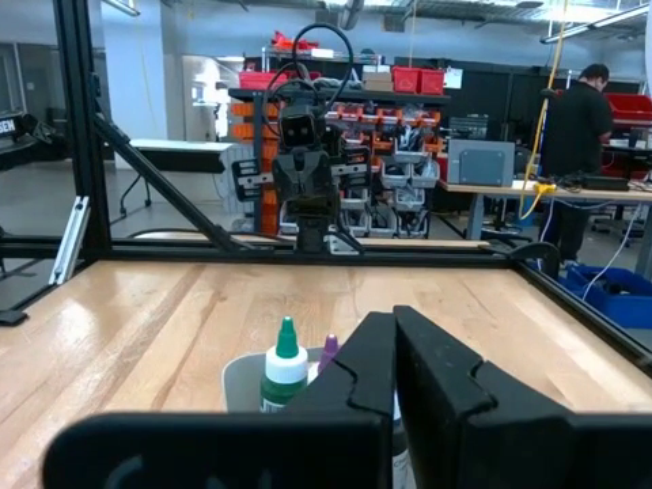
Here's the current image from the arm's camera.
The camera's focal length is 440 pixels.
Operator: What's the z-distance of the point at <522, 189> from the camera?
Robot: About 220.4 cm.
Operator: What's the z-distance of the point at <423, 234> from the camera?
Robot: About 233.9 cm.
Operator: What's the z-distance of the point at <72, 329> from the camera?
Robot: About 52.4 cm.
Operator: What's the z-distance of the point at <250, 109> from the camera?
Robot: About 263.9 cm.
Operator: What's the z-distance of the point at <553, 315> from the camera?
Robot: About 59.1 cm.
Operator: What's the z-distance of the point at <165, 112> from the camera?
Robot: About 466.3 cm.
